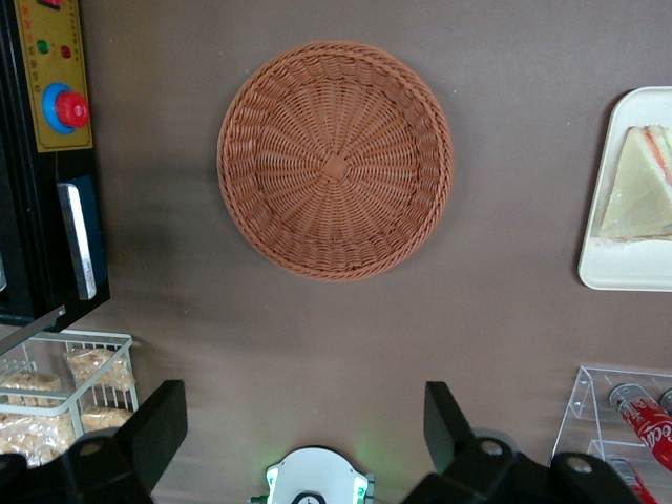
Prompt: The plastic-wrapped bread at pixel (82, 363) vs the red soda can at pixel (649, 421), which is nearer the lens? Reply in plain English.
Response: Of the plastic-wrapped bread at pixel (82, 363) and the red soda can at pixel (649, 421), the one in front from the camera's view is the red soda can.

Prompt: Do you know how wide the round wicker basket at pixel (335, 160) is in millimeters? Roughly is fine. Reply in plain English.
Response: The round wicker basket at pixel (335, 160) is approximately 291 millimeters in width.

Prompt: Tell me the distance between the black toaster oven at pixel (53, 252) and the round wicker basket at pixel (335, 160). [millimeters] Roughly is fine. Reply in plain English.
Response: distance from the black toaster oven at pixel (53, 252) to the round wicker basket at pixel (335, 160) is roughly 370 millimeters

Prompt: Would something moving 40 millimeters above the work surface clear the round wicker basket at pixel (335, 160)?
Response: No

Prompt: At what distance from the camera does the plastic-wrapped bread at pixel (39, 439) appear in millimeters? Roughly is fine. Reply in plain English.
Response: The scene depth at the plastic-wrapped bread at pixel (39, 439) is 590 millimeters.

